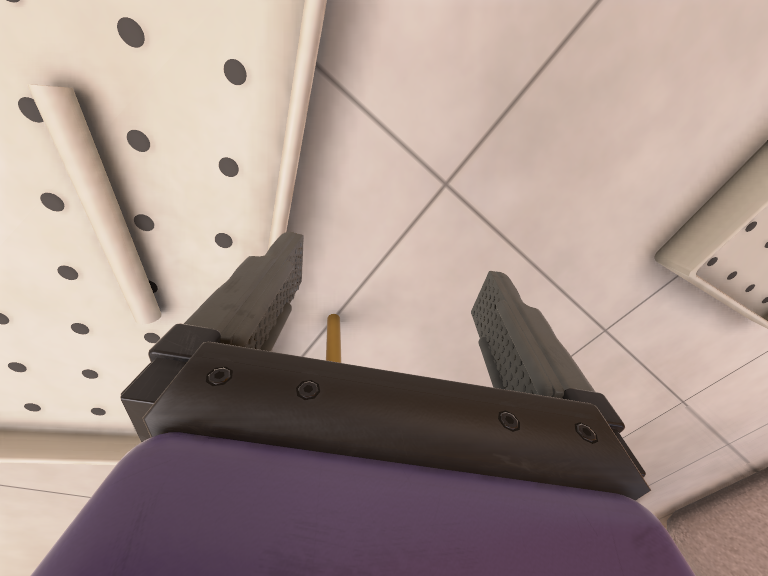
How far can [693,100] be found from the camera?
28.4 cm

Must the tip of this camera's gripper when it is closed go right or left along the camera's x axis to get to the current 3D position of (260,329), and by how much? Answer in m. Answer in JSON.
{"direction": "left", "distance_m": 0.049}

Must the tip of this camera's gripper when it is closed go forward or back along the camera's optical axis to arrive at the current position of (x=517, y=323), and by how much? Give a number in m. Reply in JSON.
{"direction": "back", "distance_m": 0.040}

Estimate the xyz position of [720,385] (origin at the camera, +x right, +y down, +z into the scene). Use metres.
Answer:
(0.680, 0.197, 0.586)

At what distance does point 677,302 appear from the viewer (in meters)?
0.436

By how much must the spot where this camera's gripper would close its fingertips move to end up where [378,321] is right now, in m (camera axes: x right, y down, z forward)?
(-0.012, 0.049, 0.219)

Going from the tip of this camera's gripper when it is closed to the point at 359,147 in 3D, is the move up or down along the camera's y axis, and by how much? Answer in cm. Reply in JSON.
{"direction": "up", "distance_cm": 12.1}

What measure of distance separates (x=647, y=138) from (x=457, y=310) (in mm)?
266

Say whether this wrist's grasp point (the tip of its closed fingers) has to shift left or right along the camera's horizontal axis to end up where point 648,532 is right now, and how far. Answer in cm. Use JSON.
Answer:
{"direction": "right", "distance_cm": 3.9}

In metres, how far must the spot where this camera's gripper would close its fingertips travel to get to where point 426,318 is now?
0.238

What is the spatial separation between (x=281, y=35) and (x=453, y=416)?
274mm

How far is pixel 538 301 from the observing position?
394mm

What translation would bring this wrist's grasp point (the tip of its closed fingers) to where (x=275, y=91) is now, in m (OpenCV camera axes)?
(-0.090, -0.148, 0.075)

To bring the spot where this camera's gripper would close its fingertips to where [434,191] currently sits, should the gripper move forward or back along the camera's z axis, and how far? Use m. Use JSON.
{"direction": "forward", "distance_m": 0.141}

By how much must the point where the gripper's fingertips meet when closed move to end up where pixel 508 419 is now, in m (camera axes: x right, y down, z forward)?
(0.022, 0.035, -0.091)

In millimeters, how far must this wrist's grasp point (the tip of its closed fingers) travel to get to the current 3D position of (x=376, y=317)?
220

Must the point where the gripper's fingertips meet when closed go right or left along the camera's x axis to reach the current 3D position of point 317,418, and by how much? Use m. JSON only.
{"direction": "left", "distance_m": 0.017}

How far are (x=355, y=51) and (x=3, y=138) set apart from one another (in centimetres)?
27.5

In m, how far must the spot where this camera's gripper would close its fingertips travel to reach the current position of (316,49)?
0.179

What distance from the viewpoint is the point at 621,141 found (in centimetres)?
29.5
